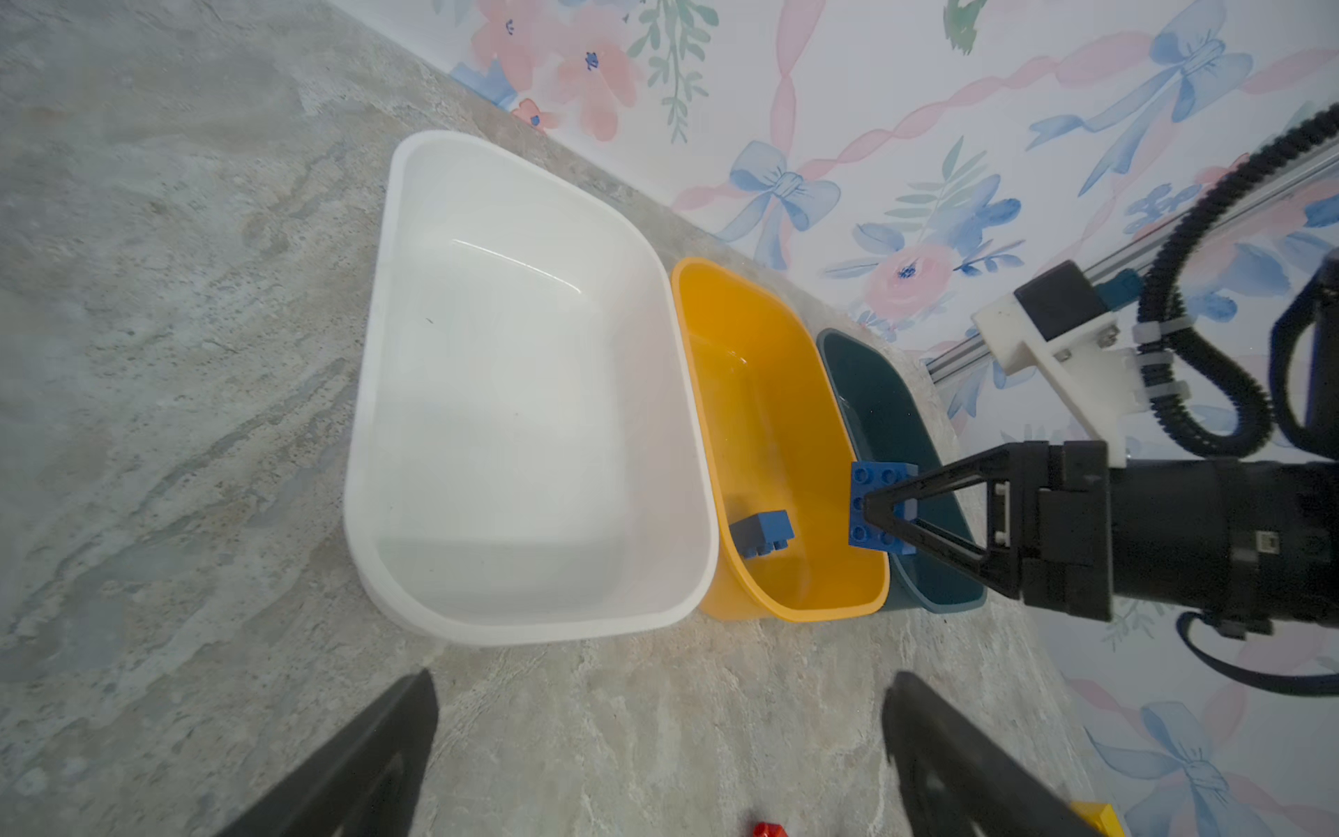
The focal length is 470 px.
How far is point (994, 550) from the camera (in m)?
0.211
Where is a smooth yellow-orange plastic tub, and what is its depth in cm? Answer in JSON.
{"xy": [774, 431], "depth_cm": 41.9}
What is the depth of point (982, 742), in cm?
7.2
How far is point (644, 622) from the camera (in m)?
0.192
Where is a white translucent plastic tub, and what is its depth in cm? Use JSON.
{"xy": [532, 513], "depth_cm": 25.2}
